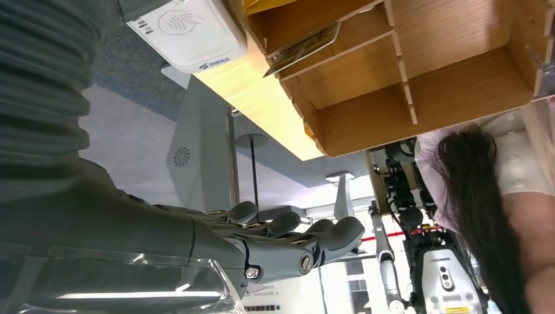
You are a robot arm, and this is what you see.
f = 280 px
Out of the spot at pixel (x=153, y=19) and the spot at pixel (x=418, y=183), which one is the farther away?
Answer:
The spot at pixel (x=418, y=183).
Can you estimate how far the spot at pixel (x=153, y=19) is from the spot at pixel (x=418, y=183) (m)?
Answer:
Roughly 2.066 metres in a straight line.
